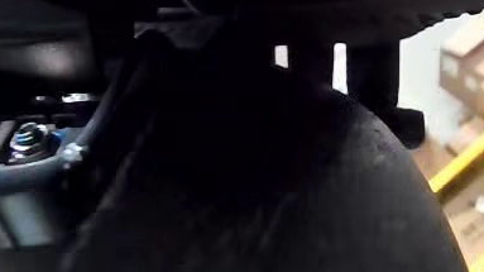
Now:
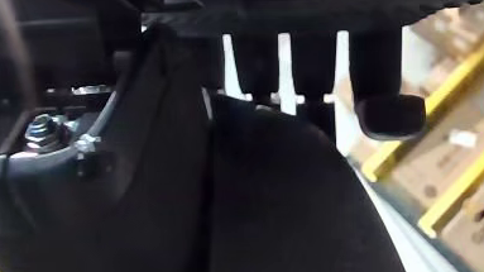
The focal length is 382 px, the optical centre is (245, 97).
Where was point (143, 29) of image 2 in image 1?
moved
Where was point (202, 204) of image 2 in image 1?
moved
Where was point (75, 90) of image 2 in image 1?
moved
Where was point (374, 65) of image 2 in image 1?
moved
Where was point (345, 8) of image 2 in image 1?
on the gripper
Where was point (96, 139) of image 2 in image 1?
moved
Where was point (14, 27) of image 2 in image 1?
moved
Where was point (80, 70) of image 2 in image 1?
moved
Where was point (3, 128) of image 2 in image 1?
on the gripper
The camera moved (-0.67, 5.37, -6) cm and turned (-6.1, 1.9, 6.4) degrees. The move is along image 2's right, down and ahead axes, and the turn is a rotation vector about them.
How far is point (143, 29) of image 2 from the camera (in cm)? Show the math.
In image 1: it moved, so can't triangulate
Depth by eye ≈ 7.3 cm
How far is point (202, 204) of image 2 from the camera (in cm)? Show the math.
In image 1: it moved, so can't triangulate
Depth by eye ≈ 7.4 cm
